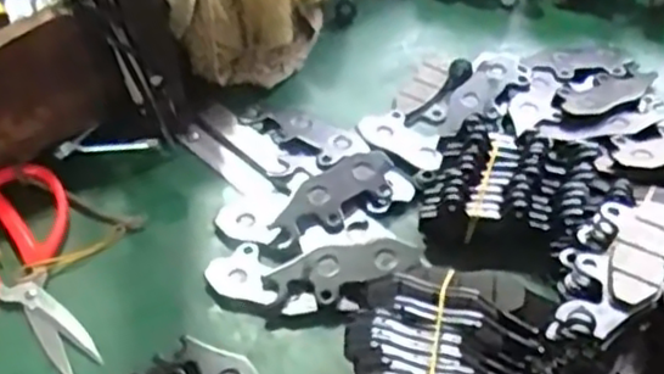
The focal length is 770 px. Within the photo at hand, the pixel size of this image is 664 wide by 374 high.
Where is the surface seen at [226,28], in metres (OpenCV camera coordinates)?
(-0.078, -0.118, 0.580)

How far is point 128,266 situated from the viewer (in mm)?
509

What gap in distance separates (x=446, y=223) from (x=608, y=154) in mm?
124

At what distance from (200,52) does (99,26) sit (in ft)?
0.235

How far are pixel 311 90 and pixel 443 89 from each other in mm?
101

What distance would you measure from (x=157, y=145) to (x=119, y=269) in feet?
0.329

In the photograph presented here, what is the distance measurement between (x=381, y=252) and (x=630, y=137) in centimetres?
19.8

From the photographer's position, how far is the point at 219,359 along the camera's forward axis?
44.0cm

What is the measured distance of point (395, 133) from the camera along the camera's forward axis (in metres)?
0.557

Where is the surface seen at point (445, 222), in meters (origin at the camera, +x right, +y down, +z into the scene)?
(0.071, 0.022, 0.480)

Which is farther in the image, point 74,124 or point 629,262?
point 74,124

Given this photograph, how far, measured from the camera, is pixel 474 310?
16.00 inches

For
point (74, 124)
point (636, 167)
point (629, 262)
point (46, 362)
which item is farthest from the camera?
point (74, 124)

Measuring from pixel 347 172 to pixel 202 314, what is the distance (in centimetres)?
13.1

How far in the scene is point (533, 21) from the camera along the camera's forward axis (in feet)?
2.107

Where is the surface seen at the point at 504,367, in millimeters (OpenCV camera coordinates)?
(91, 95, 403)

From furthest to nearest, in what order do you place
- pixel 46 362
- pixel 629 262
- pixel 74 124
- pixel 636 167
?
pixel 74 124
pixel 636 167
pixel 46 362
pixel 629 262

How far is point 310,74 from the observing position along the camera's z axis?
0.613 metres

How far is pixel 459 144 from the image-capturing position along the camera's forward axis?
503 millimetres

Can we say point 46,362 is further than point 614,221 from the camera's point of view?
Yes

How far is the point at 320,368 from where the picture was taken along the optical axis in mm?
435

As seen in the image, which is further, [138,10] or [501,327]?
[138,10]

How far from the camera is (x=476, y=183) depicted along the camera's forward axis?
19.14 inches
